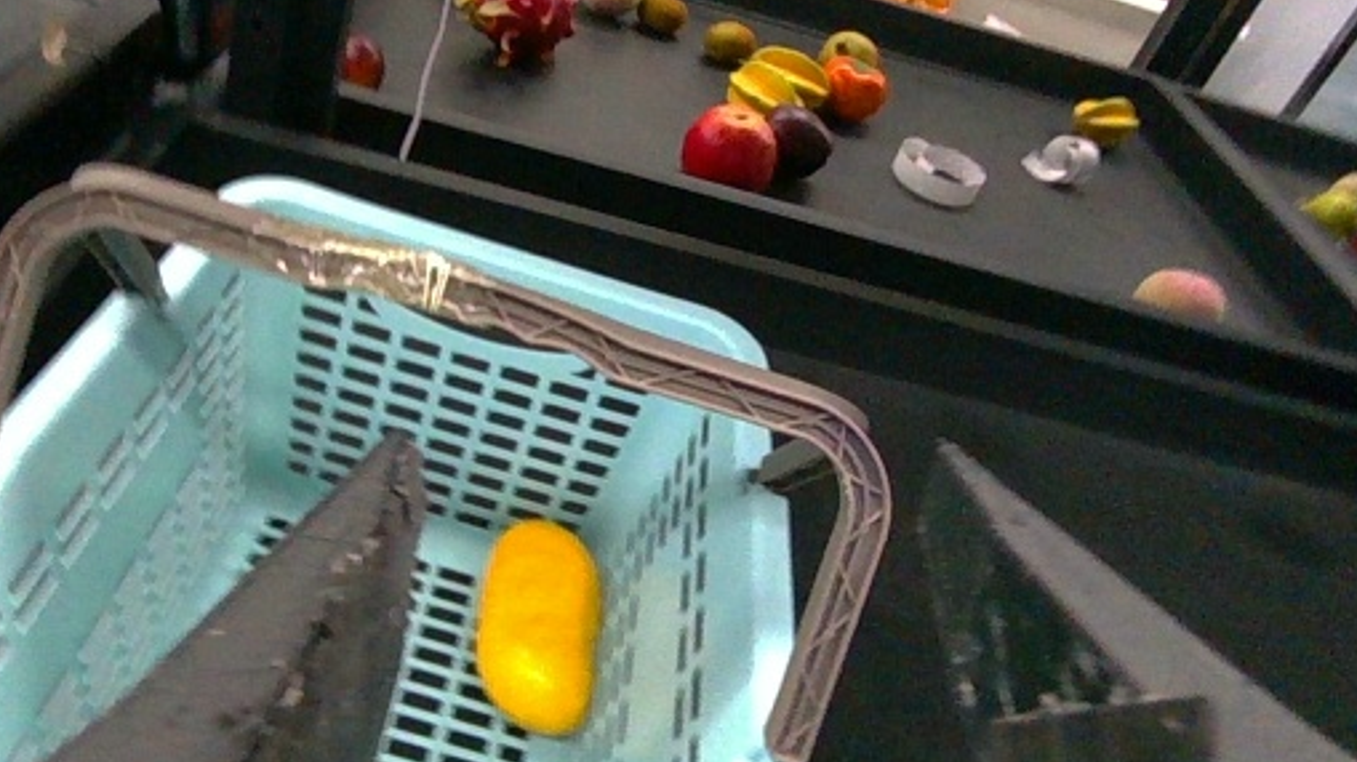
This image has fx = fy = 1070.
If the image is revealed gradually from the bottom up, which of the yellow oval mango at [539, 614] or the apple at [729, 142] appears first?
the yellow oval mango
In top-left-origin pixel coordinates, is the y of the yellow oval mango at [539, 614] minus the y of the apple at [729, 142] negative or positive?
positive
